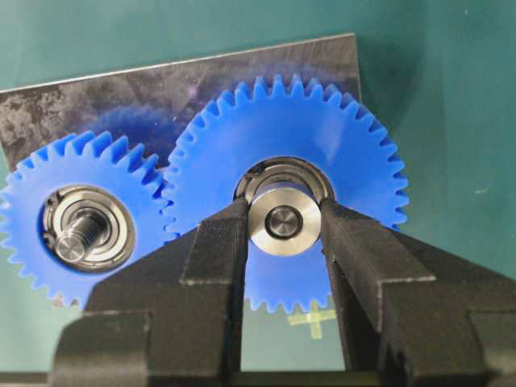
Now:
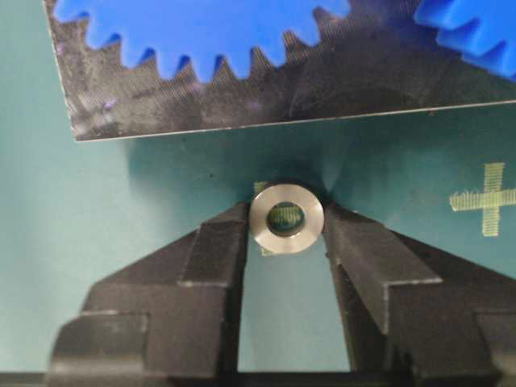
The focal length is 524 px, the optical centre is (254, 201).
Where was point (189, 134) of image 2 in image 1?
hidden
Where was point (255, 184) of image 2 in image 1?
hidden
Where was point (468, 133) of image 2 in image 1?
hidden
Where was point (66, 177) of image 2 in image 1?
[54, 314]
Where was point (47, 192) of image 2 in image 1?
[43, 322]
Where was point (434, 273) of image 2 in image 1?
on the gripper
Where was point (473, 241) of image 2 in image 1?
[307, 341]
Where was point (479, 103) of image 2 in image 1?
hidden
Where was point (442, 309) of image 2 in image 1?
on the gripper
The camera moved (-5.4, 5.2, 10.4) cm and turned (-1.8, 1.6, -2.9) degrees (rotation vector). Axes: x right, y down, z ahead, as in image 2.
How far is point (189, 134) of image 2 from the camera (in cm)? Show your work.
In image 1: hidden, so can't triangulate
Estimated depth ≈ 15.9 cm
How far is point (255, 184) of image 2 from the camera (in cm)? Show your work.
In image 1: hidden, so can't triangulate
Estimated depth ≈ 16.3 cm
